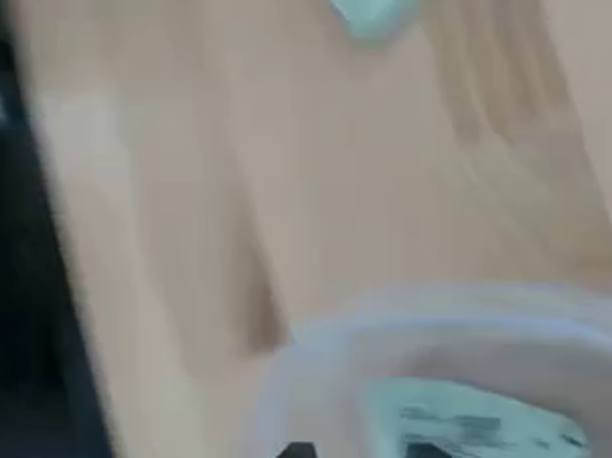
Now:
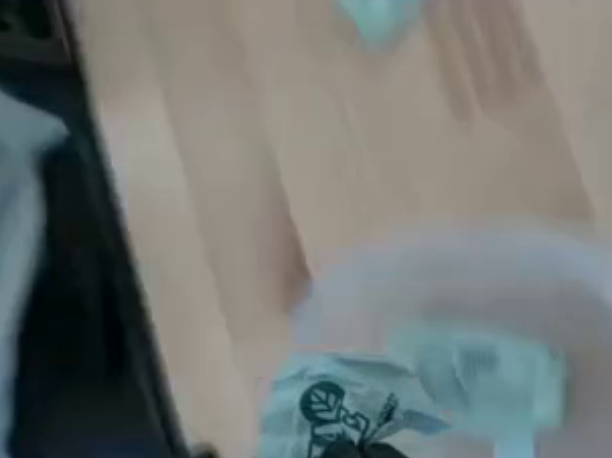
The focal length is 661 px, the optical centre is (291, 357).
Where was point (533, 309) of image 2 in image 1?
[545, 369]
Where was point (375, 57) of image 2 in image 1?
[365, 55]
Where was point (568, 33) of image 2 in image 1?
[605, 43]
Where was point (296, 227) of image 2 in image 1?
[264, 249]
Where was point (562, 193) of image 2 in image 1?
[587, 236]
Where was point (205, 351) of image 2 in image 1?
[153, 381]
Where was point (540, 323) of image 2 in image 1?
[552, 386]
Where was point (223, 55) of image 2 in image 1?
[182, 39]
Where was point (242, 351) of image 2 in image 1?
[195, 385]
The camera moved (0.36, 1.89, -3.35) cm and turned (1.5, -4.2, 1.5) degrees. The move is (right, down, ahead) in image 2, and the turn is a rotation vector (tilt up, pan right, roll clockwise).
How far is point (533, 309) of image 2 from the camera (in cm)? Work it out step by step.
In image 1: (545, 369)
Lens distortion: small
Corrected for the turn = (545, 369) rotated by (-1.5, 4.2, -1.5) degrees = (603, 379)
Disparity in x = 603 - 533 = 70 px
Pixels from centre = 603 - 291 = 312 px
Depth = (focal length · move right - pixels from centre · move ahead) / disparity = (661 · 0.36 - 312 · (-3.35)) / 70 = (237.96 - (-1045.2)) / 70 = 1283.16 / 70 = 18.3 cm
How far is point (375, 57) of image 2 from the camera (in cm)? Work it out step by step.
In image 1: (365, 55)
Lens distortion: small
Corrected for the turn = (365, 55) rotated by (-1.5, 4.2, -1.5) degrees = (406, 70)
Disparity in x = 406 - 375 = 31 px
Pixels from centre = 406 - 291 = 115 px
Depth = (focal length · move right - pixels from centre · move ahead) / disparity = (661 · 0.36 - 115 · (-3.35)) / 31 = (237.96 - (-385.25)) / 31 = 623.21 / 31 = 20.1 cm
